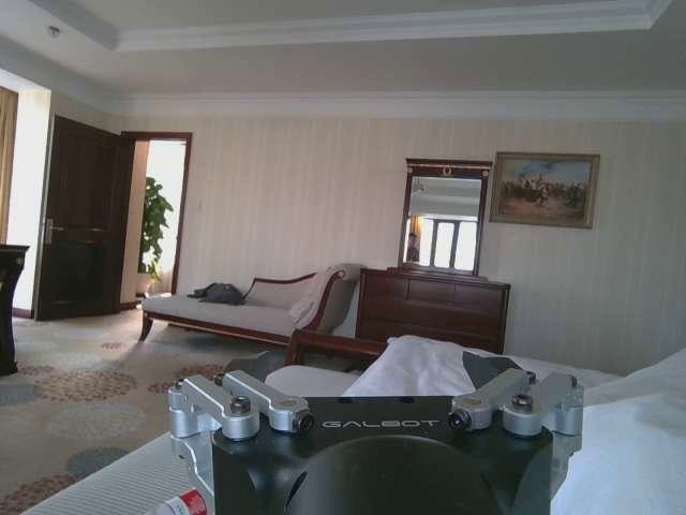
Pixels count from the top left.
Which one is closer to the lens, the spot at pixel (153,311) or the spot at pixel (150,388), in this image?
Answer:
The spot at pixel (150,388).
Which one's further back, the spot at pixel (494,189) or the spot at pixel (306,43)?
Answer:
The spot at pixel (494,189).
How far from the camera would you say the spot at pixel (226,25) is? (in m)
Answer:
Roughly 3.14 metres.
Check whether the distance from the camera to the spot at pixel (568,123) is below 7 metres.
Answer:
Yes.
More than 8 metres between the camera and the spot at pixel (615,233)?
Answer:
No.
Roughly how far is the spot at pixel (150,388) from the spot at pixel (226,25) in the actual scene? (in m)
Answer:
Roughly 2.64 metres.
